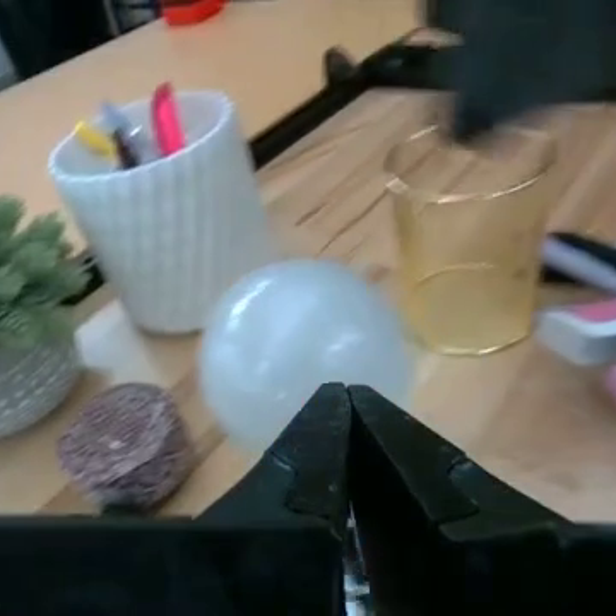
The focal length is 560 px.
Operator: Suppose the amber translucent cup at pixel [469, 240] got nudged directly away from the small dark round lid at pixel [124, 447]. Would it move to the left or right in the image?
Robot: Right.
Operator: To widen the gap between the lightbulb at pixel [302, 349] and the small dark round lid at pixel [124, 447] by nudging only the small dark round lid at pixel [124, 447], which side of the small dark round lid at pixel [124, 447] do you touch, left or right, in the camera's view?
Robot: Right.
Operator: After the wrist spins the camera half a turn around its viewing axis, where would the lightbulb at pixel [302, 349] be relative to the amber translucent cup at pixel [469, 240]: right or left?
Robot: Right.
